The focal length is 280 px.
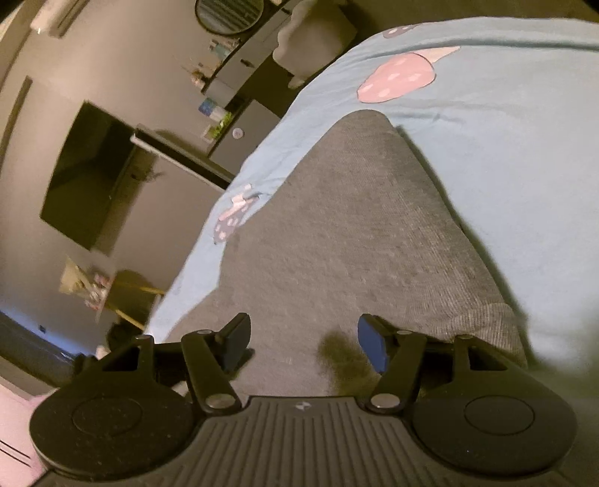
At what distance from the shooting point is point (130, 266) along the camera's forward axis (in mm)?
2002

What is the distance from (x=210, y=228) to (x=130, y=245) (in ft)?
5.688

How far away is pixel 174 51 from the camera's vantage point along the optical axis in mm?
1299

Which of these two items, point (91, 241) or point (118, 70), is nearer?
point (118, 70)

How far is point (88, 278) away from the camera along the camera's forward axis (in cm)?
168.3

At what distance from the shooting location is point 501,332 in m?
0.081

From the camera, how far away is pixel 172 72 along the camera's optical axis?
1.369 meters

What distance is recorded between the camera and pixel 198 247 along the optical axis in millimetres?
639

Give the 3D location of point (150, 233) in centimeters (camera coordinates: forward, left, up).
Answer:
(194.3, 116.2, 18.9)

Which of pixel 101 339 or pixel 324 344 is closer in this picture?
pixel 324 344

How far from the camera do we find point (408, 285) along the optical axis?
132 mm

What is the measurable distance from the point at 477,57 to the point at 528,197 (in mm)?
190

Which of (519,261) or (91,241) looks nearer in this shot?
(519,261)

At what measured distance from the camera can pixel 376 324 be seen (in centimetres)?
11.2

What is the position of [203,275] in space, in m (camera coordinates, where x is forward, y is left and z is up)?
(0.517, 0.189, -0.033)

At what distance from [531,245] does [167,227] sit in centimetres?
218.5

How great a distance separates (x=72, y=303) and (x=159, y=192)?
138.1cm

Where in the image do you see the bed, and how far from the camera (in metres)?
(505, 124), 0.147 metres
